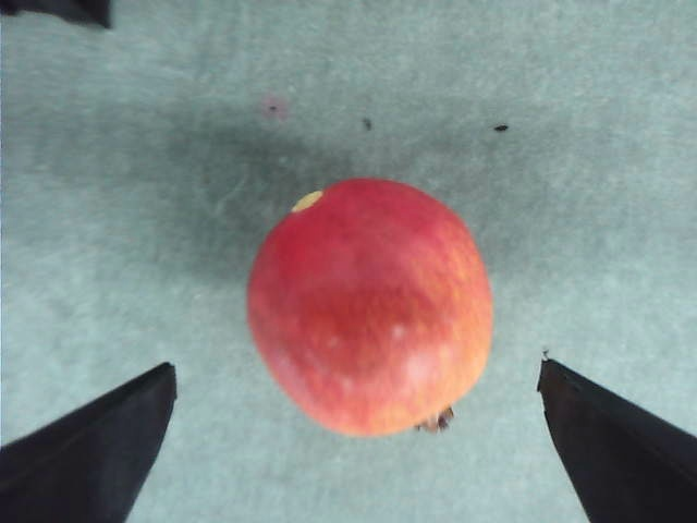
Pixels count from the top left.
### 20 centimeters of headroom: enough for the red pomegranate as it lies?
Yes.

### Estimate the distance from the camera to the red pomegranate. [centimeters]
12.7

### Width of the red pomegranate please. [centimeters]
7.3

